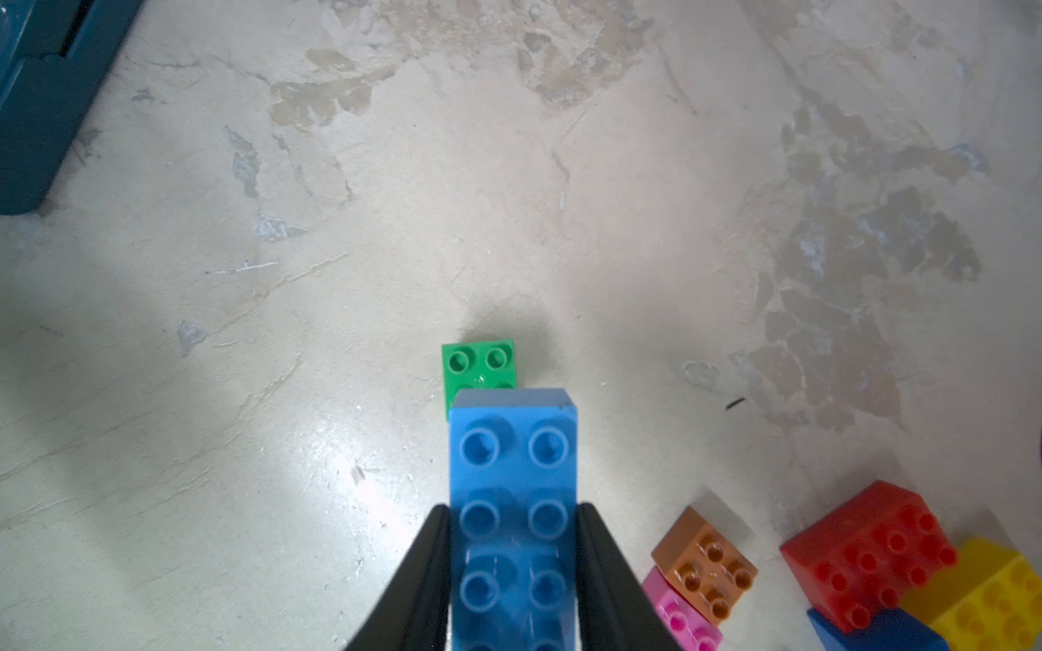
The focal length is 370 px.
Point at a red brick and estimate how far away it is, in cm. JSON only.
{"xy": [868, 553], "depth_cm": 16.9}
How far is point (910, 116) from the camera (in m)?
0.21
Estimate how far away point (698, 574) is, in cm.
16.8
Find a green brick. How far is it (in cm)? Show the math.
Position in the image: (480, 360)
Opposite edges: (443, 377), (515, 371)
Apparent size = √((515 − 443)² + (377 − 371)²) = 72 px
Physical size ≈ 3.4 cm
Depth = focal length × physical size / apparent size = 370 × 3.4 / 72 = 17.5 cm
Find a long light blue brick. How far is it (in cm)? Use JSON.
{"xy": [514, 451], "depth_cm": 9.1}
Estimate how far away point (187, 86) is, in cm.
21.0
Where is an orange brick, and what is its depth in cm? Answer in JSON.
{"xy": [705, 563], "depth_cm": 17.1}
